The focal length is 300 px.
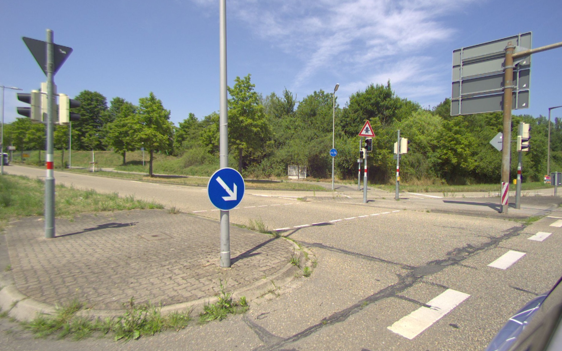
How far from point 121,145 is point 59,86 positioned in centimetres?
4616

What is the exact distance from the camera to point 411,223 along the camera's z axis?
851cm

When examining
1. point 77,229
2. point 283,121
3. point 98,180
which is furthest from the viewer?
point 283,121

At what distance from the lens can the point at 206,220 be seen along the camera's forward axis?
8.65 metres

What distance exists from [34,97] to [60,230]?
9.76ft

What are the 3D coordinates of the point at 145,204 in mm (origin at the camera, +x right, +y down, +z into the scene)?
(-5025, 1019, 11083)

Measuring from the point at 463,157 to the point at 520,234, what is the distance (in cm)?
2797

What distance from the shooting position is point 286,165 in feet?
108

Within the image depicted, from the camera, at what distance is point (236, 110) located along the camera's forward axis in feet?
81.1

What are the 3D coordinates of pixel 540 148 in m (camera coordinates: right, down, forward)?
(43.06, -4.28, 49.68)

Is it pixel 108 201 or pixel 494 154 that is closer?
pixel 108 201

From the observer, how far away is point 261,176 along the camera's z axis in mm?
32289

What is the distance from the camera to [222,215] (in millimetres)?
9931

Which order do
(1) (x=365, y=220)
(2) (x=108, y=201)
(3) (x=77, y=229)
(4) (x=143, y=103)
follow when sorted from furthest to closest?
1. (4) (x=143, y=103)
2. (2) (x=108, y=201)
3. (1) (x=365, y=220)
4. (3) (x=77, y=229)

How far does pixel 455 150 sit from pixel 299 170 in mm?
16670

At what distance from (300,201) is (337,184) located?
1445cm

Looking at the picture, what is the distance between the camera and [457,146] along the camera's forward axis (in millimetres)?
31399

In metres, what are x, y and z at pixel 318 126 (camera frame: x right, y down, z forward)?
(4.55, -5.74, 36.04)

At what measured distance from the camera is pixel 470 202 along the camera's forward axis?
46.3 feet

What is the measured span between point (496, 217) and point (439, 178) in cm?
2491

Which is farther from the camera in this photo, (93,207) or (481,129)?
(481,129)

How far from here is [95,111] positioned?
64.0 meters

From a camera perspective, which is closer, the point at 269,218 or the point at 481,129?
the point at 269,218
